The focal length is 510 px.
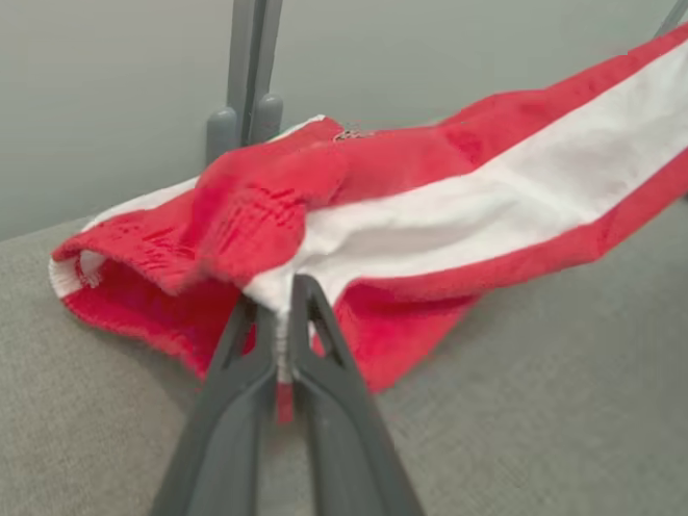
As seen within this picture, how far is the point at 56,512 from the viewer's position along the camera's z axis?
0.552ft

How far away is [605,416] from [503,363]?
1.97 inches

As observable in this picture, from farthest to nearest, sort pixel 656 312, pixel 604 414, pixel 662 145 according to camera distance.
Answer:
pixel 656 312 > pixel 604 414 > pixel 662 145

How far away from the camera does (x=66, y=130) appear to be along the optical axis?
0.498 m

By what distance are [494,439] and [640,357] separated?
0.106 m

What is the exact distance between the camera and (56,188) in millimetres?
535

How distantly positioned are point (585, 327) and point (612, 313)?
2.4cm

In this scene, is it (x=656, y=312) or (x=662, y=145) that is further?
(x=656, y=312)

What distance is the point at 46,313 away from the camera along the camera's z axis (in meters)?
0.224

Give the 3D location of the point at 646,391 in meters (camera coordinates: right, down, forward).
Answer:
(0.147, 0.066, 0.263)

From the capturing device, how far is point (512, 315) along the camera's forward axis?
10.98 inches

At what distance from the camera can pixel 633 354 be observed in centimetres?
27.9

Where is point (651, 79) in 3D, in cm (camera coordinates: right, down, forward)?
(10.2, -6.0, 17.8)

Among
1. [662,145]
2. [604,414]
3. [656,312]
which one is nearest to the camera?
[662,145]

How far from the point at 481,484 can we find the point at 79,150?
505 millimetres

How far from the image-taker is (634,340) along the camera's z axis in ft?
0.937

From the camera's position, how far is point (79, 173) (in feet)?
1.772

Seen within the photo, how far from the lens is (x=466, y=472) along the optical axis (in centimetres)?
21.2

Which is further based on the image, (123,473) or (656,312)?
(656,312)

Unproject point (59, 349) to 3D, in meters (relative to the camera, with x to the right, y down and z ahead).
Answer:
(-0.125, 0.040, 0.213)

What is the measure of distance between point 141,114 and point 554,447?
0.499 metres

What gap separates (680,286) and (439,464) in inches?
8.35
